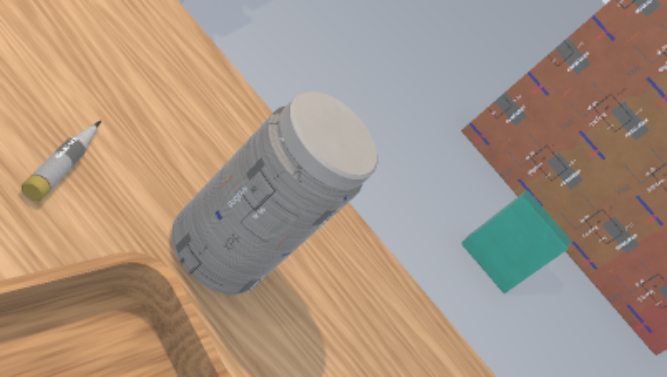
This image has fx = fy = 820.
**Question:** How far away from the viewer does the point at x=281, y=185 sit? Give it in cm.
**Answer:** ~48.9 cm.

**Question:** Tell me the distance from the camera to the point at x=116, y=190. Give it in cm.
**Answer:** ~56.0 cm.

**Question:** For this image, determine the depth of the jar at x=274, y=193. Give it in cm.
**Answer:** ~49.4 cm.

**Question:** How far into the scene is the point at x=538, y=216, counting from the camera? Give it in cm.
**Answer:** ~194.6 cm.

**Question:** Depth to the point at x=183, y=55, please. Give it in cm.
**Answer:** ~68.8 cm.

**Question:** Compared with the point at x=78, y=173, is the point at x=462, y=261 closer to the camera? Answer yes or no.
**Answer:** No.

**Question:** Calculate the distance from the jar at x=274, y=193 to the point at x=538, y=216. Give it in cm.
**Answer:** ~154.6 cm.

